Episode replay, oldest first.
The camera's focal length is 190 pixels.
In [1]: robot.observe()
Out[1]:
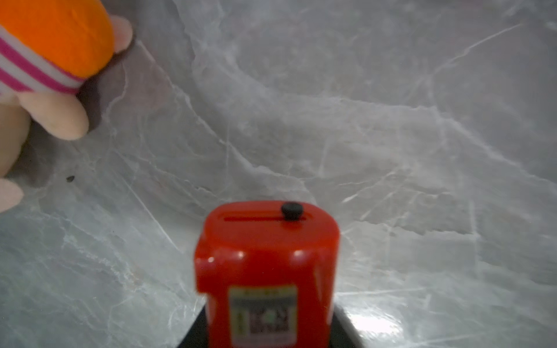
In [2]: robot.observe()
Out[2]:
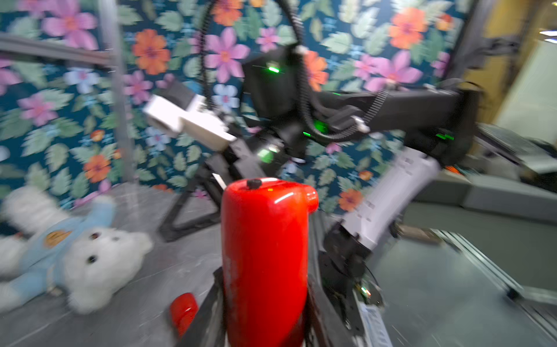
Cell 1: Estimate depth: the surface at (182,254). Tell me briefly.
Maybe 14.1 cm.

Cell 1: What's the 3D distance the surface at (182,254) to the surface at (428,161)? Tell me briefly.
Close to 18.4 cm.

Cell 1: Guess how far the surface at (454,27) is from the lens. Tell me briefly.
The surface at (454,27) sits about 13.5 cm away.

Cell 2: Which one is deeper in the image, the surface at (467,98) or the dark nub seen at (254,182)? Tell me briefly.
That would be the surface at (467,98).

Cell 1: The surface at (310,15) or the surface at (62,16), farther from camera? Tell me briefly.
That would be the surface at (310,15).

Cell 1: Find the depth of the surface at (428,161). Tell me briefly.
13.5 cm from the camera.

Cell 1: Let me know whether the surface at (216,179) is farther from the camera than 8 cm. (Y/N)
Y

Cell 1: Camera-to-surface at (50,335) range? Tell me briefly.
It's about 14.4 cm away.

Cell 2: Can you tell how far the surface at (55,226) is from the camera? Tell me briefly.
Close to 37.1 cm.

